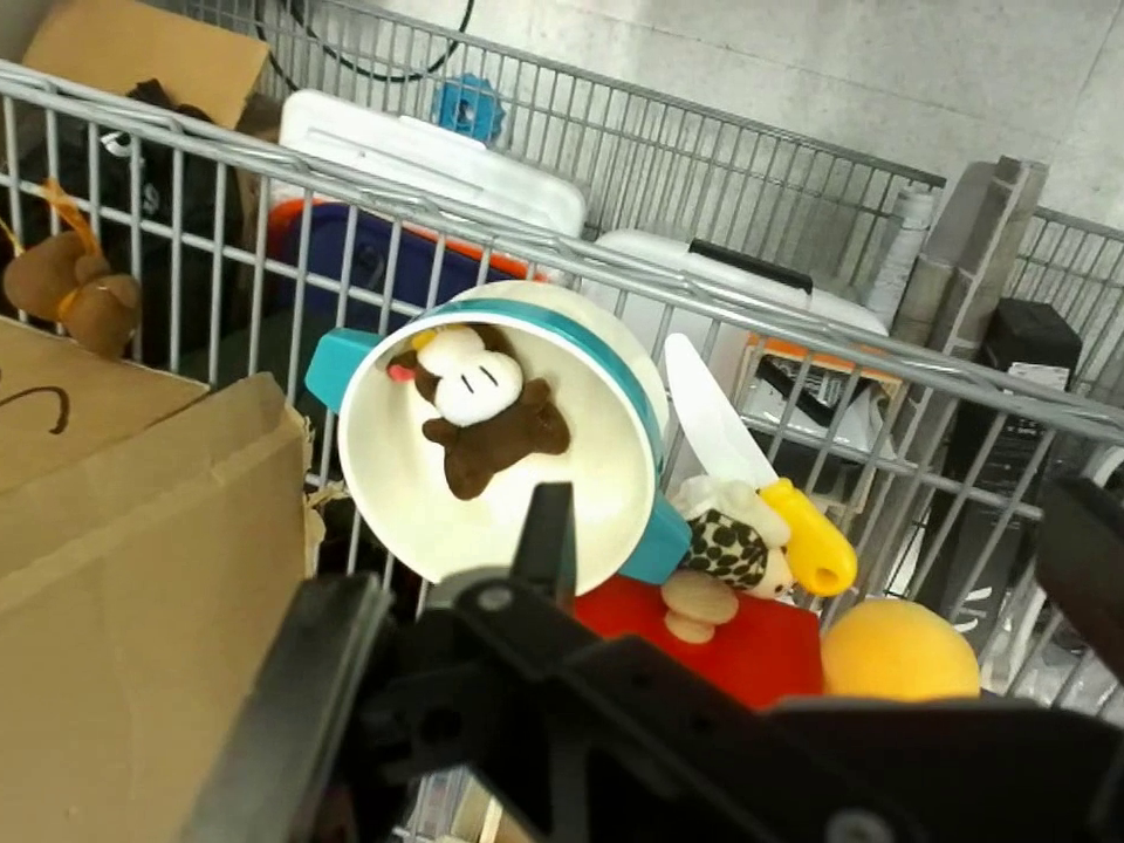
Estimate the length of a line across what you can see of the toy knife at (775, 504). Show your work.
True span ~ 12.4 cm
Endpoints: (665, 365), (844, 591)
Span in the image = sqrt((844 - 665)**2 + (591 - 365)**2) = 288 px
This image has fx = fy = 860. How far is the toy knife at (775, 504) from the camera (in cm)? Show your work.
Depth = focal length * true span / span in the image = 860 * 12.4 / 288 = 37.0 cm
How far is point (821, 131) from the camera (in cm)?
100.3
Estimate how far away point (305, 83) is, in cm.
107.7
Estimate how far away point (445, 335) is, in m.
0.349
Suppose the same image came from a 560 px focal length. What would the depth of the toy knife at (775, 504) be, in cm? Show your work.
Depth = focal length * true span / span in the image = 560 * 12.4 / 288 = 24.1 cm
